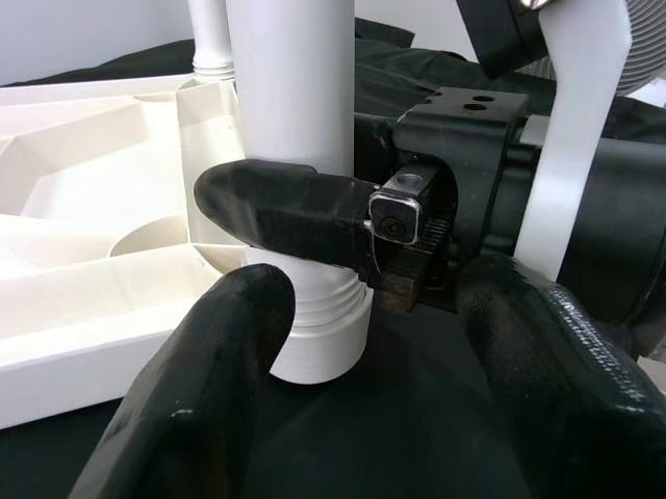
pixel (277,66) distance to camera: 94 mm.
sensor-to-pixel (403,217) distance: 82 mm.
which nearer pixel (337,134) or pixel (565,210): Pixel (565,210).
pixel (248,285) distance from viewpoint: 80 mm.
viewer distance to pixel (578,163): 75 mm.
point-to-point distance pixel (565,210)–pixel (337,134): 55 mm.
